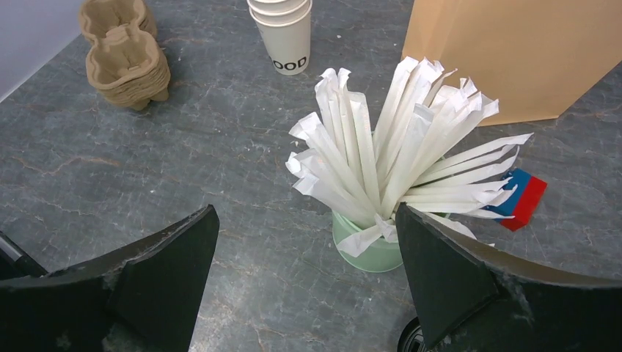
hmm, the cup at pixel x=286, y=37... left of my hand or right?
left
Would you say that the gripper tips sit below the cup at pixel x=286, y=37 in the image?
yes
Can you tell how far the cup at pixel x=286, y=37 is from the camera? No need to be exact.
445 mm
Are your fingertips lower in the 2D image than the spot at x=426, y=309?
no
